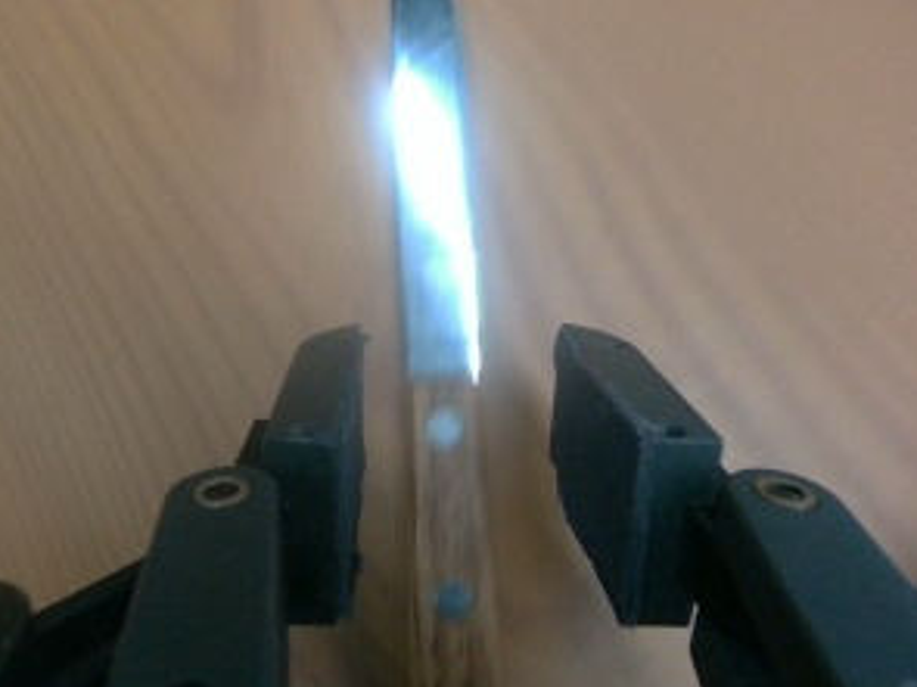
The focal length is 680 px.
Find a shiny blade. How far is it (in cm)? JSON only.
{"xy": [436, 225], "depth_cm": 13.5}
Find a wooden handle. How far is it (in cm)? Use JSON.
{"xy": [452, 641], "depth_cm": 11.8}
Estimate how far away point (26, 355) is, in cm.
13.7
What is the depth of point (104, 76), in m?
0.150
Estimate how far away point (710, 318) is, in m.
0.126
